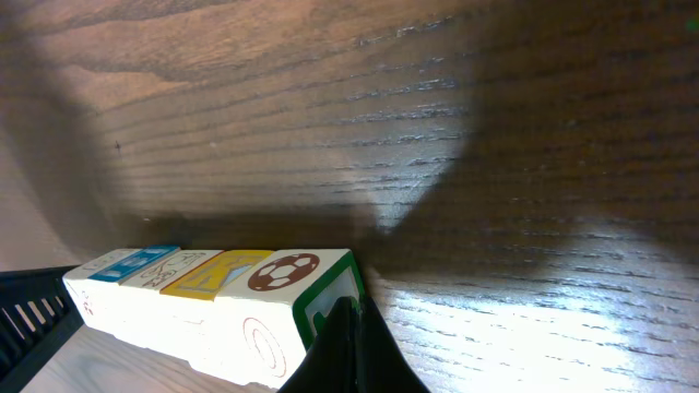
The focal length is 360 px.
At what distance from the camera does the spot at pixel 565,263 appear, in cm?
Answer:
7.7 cm
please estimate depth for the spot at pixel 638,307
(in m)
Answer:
0.073 m
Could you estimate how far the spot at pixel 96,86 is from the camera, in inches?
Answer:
5.8 in
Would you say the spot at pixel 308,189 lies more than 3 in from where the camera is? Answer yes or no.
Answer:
Yes
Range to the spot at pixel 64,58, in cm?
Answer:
15.2 cm
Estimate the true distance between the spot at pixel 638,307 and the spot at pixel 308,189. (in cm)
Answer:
8.4 cm
